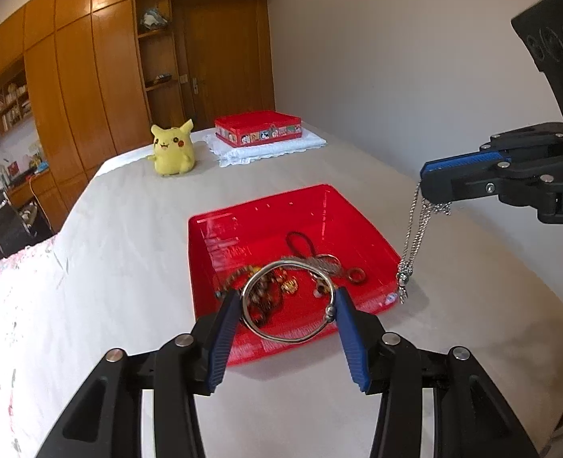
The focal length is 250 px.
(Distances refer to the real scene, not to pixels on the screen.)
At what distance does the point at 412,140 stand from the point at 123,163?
136.8 centimetres

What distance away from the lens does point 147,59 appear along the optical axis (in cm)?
156.1

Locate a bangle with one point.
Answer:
(288,301)

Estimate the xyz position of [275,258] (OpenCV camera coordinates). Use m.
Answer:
(-0.010, 0.046, 0.389)

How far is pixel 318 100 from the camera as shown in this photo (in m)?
1.777

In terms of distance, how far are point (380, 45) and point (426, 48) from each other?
317mm

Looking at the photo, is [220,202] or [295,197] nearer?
[295,197]

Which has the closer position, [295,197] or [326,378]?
[326,378]

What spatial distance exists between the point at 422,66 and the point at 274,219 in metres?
1.068

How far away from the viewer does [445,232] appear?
0.404 m

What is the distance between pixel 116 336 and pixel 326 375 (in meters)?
0.292

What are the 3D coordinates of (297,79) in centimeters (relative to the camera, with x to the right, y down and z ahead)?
(14.0, -136.5, 194.8)

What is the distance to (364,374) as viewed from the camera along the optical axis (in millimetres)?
66

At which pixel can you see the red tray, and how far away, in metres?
(351, 213), 0.370 metres

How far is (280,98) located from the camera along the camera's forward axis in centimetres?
242.4

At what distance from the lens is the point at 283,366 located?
0.248 meters

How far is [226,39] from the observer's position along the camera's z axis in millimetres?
1971

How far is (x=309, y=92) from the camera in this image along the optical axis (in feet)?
6.114

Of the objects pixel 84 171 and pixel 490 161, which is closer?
pixel 490 161
